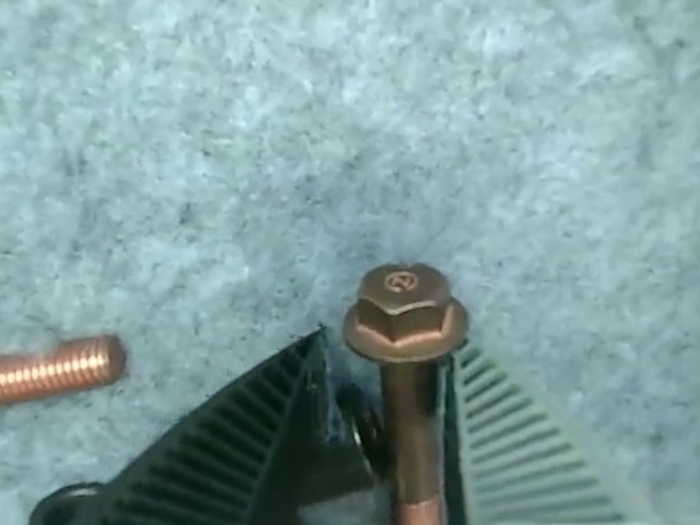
Q: Estimate the true distance between the spot at pixel (463, 55) and the copper bolt at (405, 324). Measure in cm. Reply in plain English.
A: Estimated: 4.2cm.
Q: Say whether the copper bolt at (405, 324) is located less than 20cm from the camera that shot this.
A: Yes
Q: Judge whether the spot at pixel (278, 333) lies more than 28cm away from the camera.
A: No
Q: Tell me the distance from the viewpoint to the spot at pixel (184, 243). Measure in cm. Reply in plain English.
A: Roughly 11.5cm.
Q: The spot at pixel (191, 30) or the spot at pixel (378, 487): which one is nearer the camera? Reply in plain English.
A: the spot at pixel (191, 30)
Q: Please tell me the depth of the spot at pixel (478, 431) as seen from the camera. Measure in cm. Reply in plain English.
A: It's 9.6cm away.
Q: Is the carpet at (322, 80) less than 6cm from the camera?
A: No
Q: Measure how far the carpet at (322, 80) and the spot at pixel (378, 487) are from each other. Measure in cm. Reply in plain English.
A: 8.2cm or so.
